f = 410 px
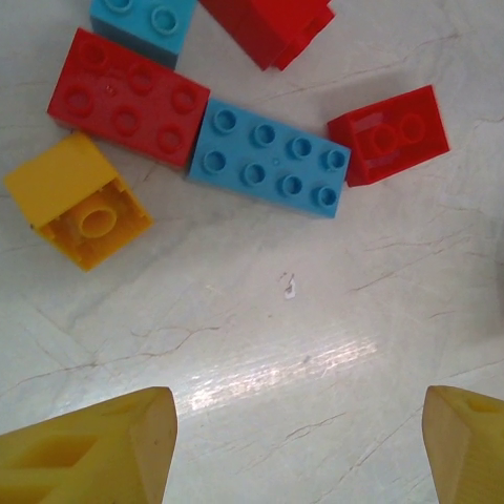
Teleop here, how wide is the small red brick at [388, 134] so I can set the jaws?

3.2 cm

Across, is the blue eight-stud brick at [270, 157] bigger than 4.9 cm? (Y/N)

N

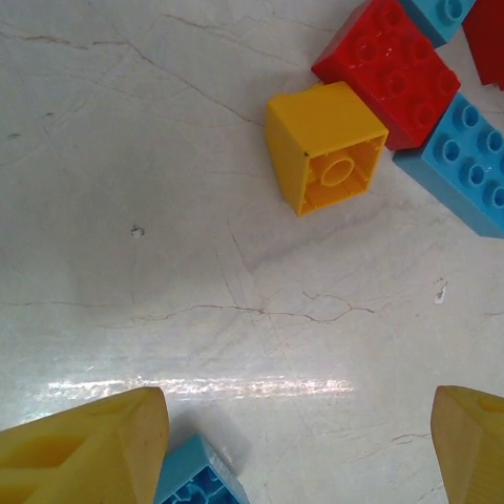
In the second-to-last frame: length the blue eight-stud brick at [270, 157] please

6.3 cm

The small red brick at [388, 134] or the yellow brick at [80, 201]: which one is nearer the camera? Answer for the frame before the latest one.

The yellow brick

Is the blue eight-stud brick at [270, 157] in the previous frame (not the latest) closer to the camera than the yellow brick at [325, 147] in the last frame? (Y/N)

N

